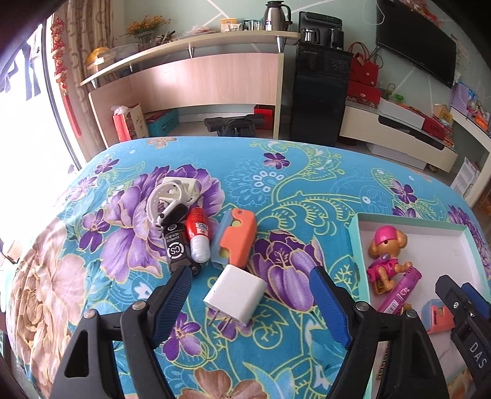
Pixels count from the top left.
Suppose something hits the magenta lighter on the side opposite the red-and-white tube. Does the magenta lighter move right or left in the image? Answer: left
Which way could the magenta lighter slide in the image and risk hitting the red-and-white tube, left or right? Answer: left
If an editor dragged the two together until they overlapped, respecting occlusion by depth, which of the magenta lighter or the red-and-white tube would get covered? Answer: the red-and-white tube
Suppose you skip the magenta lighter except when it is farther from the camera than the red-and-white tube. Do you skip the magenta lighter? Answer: yes
